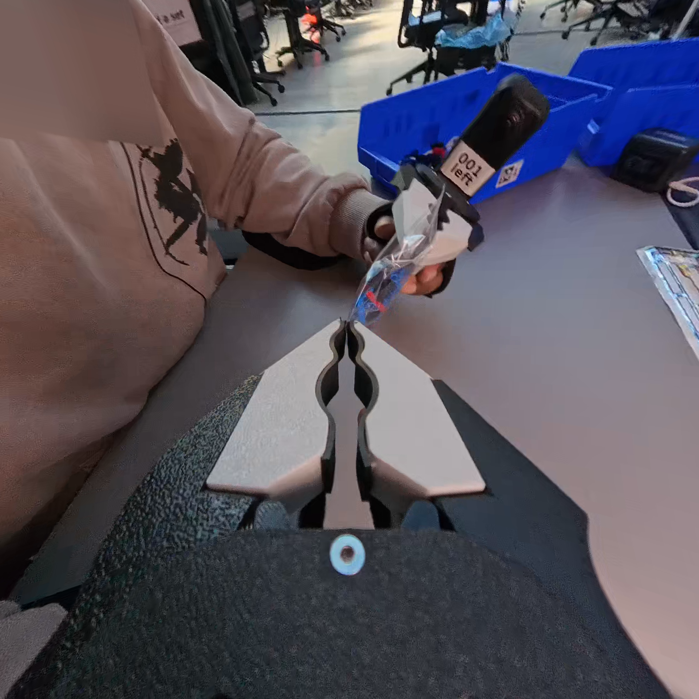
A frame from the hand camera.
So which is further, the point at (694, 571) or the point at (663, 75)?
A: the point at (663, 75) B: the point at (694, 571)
A: the point at (663, 75)

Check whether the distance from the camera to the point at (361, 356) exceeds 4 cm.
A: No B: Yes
B: Yes

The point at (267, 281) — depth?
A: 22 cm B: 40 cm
B: 40 cm

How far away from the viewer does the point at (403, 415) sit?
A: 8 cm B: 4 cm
A: 8 cm

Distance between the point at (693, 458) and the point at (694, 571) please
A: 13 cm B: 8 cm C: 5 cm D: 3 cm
B: 8 cm

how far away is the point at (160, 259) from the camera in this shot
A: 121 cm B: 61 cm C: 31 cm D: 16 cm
C: 31 cm

